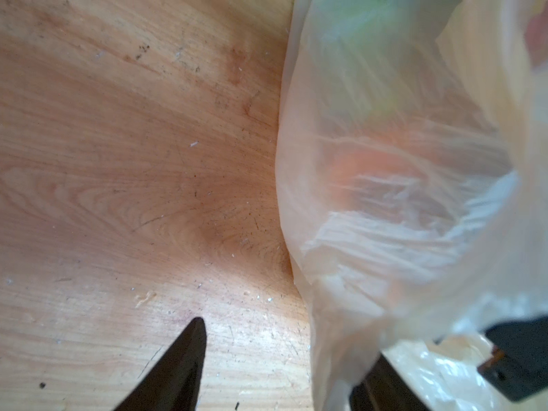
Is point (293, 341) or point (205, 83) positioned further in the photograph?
point (293, 341)

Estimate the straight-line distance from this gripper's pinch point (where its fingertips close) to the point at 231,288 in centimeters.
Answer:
7.7

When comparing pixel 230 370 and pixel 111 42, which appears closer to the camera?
pixel 111 42

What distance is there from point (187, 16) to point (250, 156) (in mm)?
95

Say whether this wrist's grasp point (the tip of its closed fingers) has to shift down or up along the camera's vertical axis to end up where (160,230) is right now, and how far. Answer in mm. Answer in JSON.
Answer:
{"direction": "up", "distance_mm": 33}

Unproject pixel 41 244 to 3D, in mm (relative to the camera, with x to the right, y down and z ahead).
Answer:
(-127, 20, 125)

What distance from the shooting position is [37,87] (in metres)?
0.12

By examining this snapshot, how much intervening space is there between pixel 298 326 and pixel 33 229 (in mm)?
181

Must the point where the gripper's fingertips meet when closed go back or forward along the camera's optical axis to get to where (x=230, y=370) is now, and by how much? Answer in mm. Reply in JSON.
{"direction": "forward", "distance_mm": 73}

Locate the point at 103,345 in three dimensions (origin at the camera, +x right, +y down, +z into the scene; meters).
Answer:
(-0.101, 0.077, 0.138)

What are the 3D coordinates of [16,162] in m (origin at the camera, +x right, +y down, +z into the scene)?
(-0.136, -0.022, 0.120)

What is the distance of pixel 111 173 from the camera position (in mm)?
136

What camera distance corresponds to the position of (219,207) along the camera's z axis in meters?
0.16

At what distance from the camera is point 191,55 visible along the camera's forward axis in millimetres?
151

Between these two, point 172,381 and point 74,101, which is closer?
point 172,381

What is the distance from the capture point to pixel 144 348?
147 millimetres

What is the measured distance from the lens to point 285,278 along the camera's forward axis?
183 millimetres

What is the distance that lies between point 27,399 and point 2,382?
1.5 cm

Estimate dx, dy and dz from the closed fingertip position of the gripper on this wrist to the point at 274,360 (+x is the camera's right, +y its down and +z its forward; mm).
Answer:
(2, 64, 87)

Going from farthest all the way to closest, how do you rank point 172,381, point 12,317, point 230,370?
point 230,370, point 12,317, point 172,381

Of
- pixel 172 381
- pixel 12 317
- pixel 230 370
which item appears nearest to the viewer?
pixel 172 381

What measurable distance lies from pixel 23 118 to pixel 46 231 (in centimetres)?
5.7

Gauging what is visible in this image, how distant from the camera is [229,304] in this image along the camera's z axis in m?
0.17

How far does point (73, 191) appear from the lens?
130 millimetres

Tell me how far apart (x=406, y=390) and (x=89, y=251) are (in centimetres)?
16.0

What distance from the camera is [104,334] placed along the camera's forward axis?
13.8 centimetres

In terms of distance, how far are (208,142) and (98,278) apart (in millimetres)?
102
